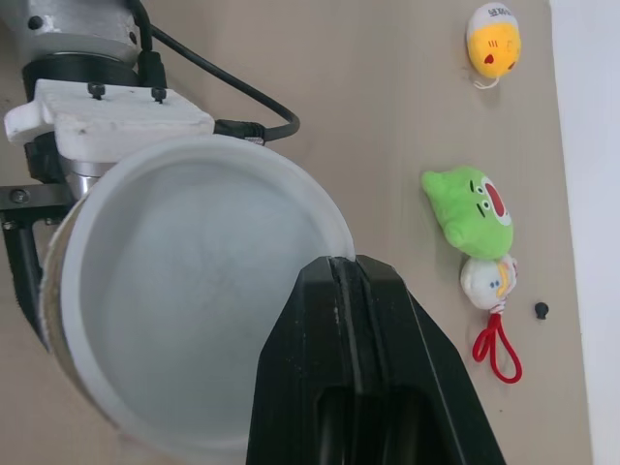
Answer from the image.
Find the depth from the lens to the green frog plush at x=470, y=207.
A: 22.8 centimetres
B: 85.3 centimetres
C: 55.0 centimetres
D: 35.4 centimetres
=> D
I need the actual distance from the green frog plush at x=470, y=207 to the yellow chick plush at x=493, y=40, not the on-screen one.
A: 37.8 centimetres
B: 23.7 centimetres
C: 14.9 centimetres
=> B
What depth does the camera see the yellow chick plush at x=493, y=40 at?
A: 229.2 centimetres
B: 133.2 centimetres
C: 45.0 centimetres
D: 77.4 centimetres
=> C
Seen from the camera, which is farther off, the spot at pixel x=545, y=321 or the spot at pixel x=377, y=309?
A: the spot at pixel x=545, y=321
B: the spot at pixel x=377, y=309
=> A
